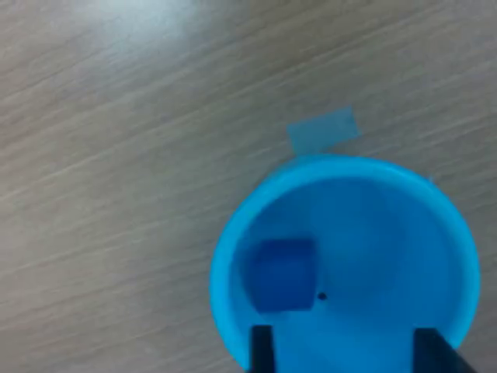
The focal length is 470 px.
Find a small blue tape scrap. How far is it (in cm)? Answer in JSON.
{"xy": [313, 135], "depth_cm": 23.9}
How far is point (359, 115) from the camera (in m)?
0.236
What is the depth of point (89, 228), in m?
0.256
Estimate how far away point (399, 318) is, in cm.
21.2
